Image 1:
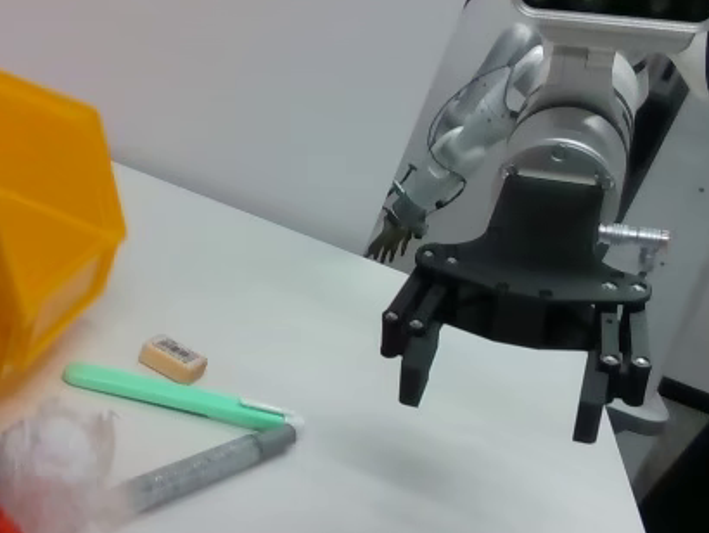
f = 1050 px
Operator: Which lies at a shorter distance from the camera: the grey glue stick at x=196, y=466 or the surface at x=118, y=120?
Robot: the grey glue stick at x=196, y=466
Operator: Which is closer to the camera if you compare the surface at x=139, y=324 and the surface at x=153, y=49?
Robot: the surface at x=139, y=324
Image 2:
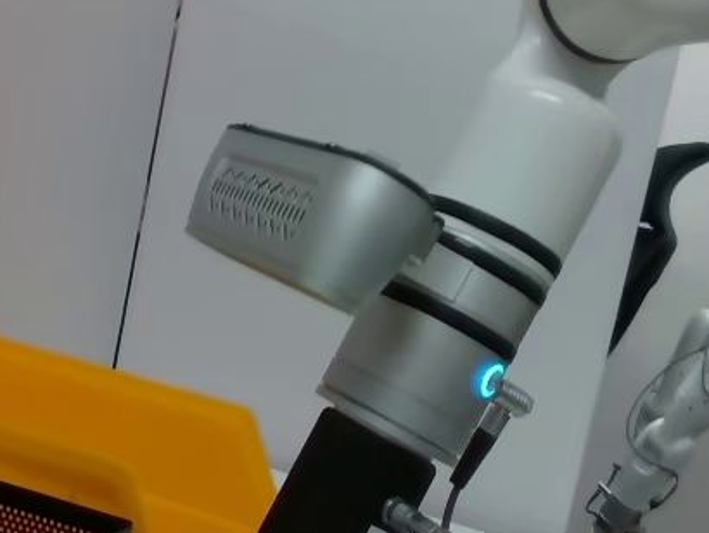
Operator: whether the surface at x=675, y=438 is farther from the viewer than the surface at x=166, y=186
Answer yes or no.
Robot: yes
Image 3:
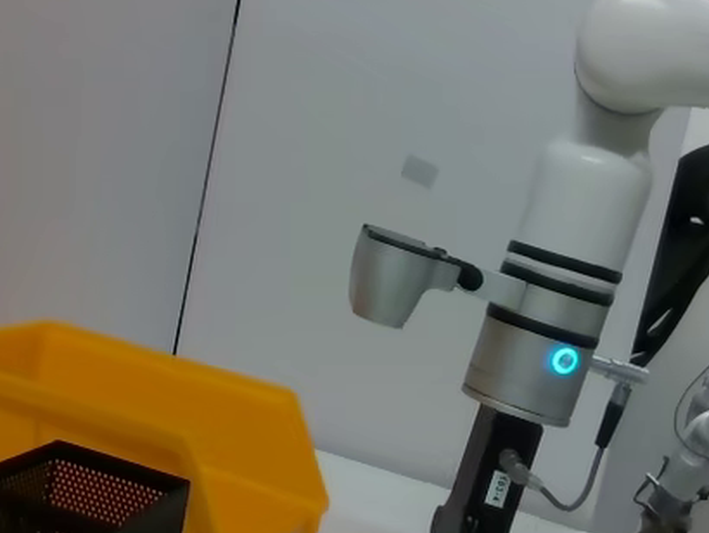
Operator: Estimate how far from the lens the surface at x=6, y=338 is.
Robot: approximately 0.63 metres
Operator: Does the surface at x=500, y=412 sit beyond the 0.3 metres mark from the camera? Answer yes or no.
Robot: yes
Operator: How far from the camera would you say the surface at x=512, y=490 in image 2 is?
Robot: approximately 0.86 metres
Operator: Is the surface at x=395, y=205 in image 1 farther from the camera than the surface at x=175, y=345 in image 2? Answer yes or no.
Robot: yes
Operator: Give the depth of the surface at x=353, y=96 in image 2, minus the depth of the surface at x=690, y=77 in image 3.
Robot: 0.35 metres
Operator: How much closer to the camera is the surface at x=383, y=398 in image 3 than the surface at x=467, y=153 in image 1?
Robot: 1.14 metres
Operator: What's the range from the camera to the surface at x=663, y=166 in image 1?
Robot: approximately 2.05 metres
